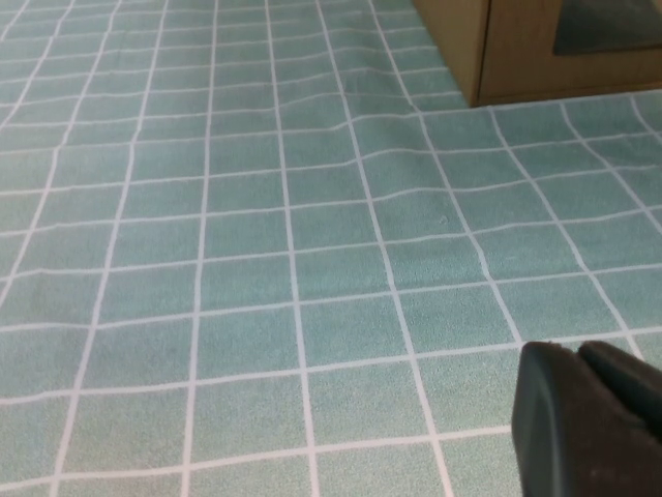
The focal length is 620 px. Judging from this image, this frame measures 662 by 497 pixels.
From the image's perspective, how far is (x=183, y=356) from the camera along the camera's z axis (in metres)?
0.272

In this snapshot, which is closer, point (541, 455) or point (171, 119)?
point (541, 455)

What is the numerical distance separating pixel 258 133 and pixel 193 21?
0.201m

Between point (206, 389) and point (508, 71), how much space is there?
0.944ft

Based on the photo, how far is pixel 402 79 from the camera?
1.512ft

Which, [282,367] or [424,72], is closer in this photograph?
[282,367]

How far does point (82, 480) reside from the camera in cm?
22.9

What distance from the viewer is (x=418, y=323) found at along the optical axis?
281 millimetres

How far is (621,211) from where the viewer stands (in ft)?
1.108

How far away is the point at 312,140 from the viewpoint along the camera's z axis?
0.402m

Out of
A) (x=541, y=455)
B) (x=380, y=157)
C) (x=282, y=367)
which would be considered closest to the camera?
(x=541, y=455)

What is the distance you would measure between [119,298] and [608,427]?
255 millimetres

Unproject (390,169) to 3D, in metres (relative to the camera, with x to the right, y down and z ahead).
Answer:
(0.039, -0.052, 0.375)

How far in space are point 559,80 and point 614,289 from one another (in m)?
0.184

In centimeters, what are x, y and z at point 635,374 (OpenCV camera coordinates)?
(4.9, 1.9, 10.0)

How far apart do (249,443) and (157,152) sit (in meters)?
0.221

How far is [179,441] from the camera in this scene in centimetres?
24.0

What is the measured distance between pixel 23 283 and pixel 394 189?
0.200m

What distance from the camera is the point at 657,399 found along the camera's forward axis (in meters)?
0.090

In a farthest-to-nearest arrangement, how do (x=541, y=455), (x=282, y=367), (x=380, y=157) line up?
(x=380, y=157) → (x=282, y=367) → (x=541, y=455)

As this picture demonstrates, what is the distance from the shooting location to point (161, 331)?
28.2 centimetres

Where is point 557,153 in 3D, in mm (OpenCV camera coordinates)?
(140, -62, 381)

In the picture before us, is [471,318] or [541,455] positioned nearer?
[541,455]
